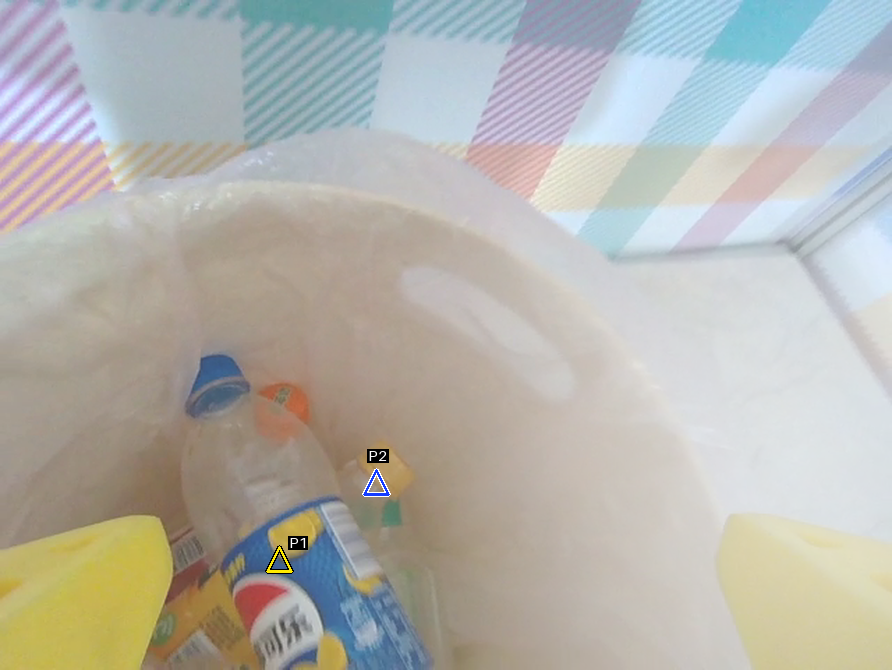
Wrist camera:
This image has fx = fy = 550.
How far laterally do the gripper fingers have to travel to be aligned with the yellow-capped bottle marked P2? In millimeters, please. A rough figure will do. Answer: Left 33 millimetres
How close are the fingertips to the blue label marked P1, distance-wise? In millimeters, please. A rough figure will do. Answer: Approximately 139 millimetres
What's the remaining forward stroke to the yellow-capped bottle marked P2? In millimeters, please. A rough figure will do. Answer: Approximately 163 millimetres
